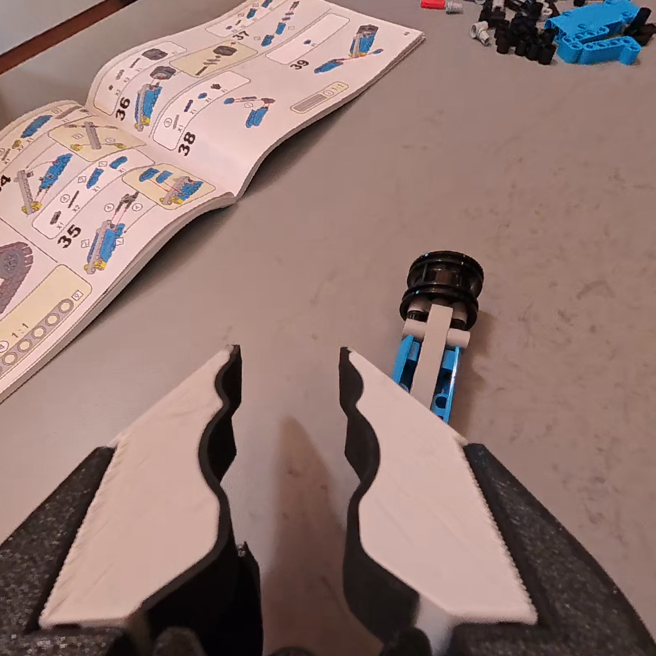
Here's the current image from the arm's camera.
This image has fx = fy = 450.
Prompt: For this photo, is the point at <595, 105> or the point at <629, 273> closer to the camera?
Response: The point at <629, 273>.

Prompt: is the point at <0, 398> nearer to camera compared to the point at <95, 215>
Response: Yes.

Prompt: What's the depth to the point at <128, 155>? Answer in centimetres.
Response: ~24.5 cm.

Prompt: Distance between the point at <612, 386> and the point at <95, 215> please
Answer in centimetres.
Response: ~24.2 cm.

Prompt: Along the viewing direction, how far away is the point at <110, 41>? Answer in centimetres.
Response: ~33.2 cm.

